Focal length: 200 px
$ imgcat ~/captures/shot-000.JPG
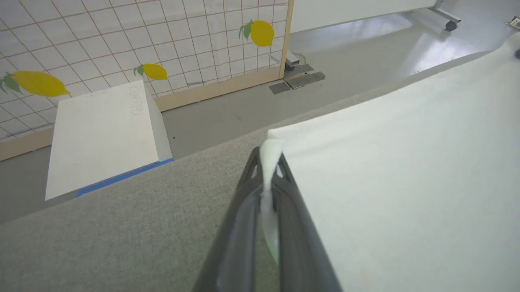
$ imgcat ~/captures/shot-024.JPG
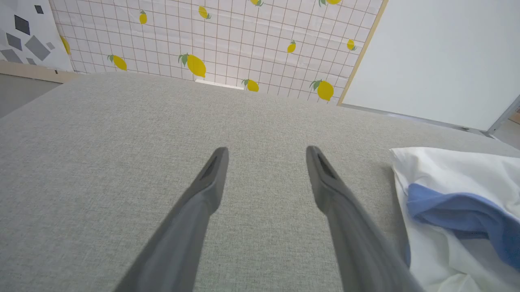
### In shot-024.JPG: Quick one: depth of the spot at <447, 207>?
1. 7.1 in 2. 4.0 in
1

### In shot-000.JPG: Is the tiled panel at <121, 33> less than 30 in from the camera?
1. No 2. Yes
2

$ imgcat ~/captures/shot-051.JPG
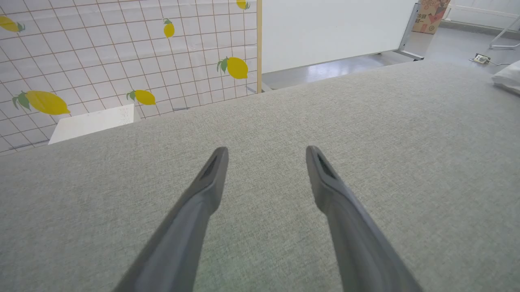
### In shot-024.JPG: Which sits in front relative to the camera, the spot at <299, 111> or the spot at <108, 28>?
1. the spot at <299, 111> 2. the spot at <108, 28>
1

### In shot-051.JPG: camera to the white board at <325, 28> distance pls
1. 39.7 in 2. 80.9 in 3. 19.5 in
1

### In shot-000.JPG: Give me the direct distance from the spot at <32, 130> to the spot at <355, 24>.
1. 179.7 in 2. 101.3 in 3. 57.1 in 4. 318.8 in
3

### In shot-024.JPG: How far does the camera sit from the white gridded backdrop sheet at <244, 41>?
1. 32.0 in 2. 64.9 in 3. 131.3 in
1

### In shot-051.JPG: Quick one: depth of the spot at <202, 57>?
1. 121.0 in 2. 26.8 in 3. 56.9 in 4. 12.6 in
2

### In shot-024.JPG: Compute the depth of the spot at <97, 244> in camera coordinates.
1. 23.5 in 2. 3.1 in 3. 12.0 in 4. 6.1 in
4

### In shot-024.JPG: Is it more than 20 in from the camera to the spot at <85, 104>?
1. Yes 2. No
2

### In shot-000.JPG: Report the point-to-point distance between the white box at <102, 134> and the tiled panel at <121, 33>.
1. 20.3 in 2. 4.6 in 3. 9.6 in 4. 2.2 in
3

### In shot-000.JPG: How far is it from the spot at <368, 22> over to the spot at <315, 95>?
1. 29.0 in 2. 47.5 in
1

